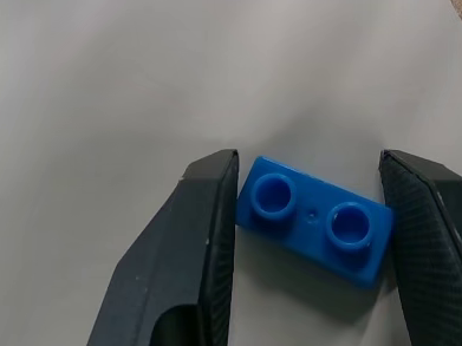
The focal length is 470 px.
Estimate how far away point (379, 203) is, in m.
0.092
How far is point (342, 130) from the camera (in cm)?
10.9
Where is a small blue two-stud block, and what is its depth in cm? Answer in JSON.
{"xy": [314, 232], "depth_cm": 9.2}
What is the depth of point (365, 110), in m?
0.110
